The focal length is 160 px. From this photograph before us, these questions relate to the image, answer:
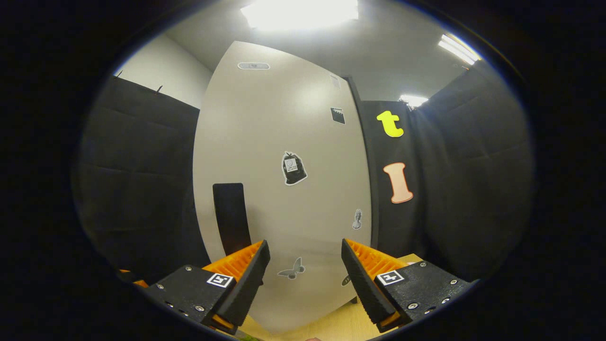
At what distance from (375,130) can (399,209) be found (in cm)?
61.0

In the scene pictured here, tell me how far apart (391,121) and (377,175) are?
19.57 inches

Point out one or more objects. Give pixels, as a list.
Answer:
- white wall [156, 75]

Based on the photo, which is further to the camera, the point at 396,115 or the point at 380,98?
the point at 380,98

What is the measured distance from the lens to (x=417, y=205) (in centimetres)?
74.4

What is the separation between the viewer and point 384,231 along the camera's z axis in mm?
750

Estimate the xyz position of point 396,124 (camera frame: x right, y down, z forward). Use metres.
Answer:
(0.685, -0.417, 0.911)

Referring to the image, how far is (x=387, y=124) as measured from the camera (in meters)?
0.921

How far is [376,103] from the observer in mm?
989

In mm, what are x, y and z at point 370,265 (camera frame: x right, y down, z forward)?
(51, 80, 88)

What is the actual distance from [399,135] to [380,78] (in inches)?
52.95

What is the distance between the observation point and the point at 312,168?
0.756 ft

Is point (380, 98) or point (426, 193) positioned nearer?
point (426, 193)

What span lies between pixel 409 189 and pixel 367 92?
5.113 ft

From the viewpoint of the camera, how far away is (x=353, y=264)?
3.93 inches

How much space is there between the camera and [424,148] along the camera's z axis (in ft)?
2.549

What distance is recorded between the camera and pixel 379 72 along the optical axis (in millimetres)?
1463

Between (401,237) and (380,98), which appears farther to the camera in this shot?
(380,98)
